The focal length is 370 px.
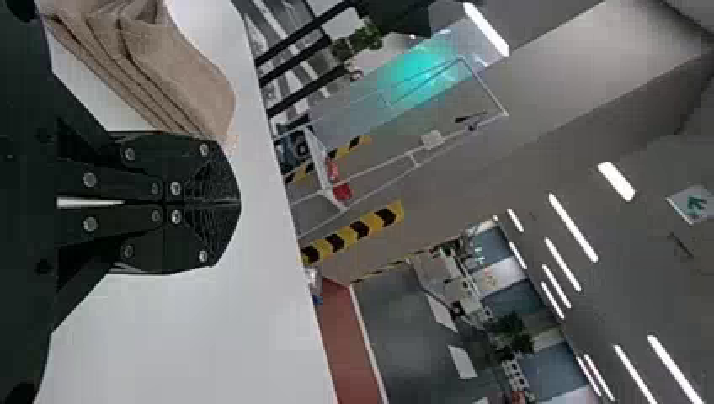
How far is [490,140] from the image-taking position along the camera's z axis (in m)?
2.211

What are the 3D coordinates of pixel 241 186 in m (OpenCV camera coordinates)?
(-0.185, -0.022, 0.558)

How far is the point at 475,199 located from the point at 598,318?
6860mm

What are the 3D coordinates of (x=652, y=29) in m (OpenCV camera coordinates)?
(1.654, -0.976, 2.068)

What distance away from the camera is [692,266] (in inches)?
126.43

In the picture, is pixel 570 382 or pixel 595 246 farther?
pixel 570 382

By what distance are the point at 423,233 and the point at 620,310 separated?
5093mm

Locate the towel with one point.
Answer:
[181,68]

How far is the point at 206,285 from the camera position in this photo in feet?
1.279

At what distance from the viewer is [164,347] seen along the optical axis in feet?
1.013

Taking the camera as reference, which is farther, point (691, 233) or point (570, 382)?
point (570, 382)

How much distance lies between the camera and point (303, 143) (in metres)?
2.872

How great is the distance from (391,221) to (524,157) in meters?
0.903

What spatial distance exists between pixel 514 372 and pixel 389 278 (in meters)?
11.853

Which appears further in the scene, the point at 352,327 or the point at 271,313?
the point at 352,327

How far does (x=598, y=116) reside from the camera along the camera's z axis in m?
2.108

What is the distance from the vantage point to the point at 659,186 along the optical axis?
3.081 meters

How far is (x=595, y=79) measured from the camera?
82.25 inches
